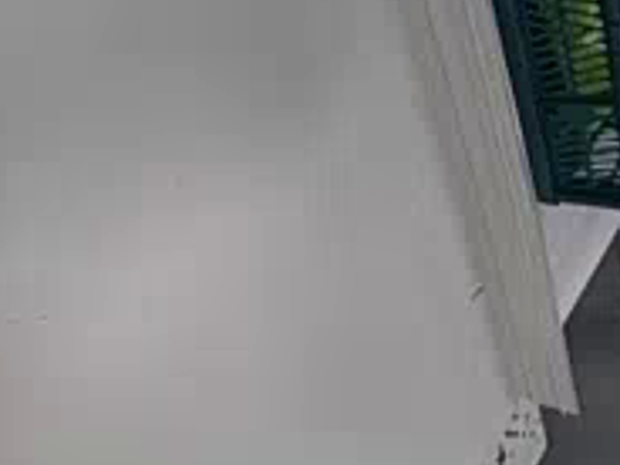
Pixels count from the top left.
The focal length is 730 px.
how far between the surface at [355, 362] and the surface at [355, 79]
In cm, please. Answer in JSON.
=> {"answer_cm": 15.8}
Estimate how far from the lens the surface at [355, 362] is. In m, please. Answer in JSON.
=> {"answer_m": 0.430}
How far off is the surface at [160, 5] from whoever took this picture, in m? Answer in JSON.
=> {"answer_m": 0.280}
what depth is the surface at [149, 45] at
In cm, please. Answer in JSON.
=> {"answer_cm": 27.9}
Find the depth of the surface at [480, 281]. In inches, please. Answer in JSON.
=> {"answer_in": 21.1}
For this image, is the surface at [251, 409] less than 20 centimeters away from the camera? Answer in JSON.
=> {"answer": false}
